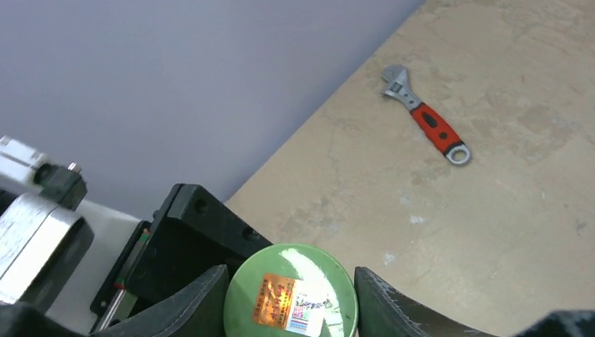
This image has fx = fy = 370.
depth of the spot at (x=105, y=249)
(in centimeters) 17.7 cm
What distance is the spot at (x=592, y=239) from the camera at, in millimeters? 416 mm
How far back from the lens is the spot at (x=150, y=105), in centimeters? 62.4 cm
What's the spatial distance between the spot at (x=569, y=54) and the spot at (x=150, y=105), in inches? 25.6 in
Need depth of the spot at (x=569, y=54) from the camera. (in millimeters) 534 mm
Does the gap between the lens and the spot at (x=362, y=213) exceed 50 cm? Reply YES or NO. YES
